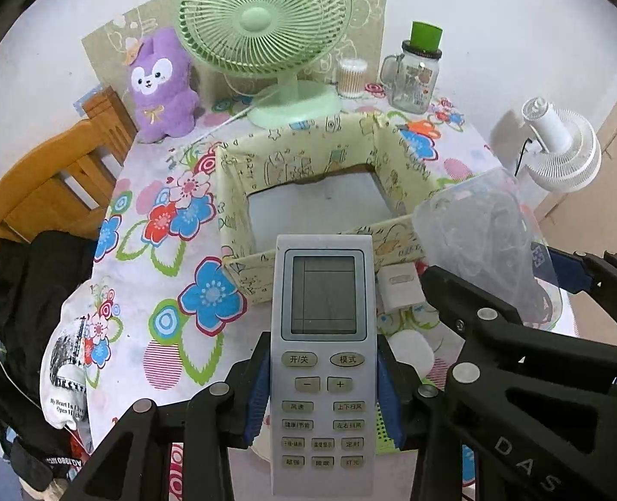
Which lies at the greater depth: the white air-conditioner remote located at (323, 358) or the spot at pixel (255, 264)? The spot at pixel (255, 264)
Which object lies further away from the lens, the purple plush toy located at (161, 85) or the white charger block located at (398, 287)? The purple plush toy
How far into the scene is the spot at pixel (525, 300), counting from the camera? 0.097 m
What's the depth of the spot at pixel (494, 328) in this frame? 0.063 m
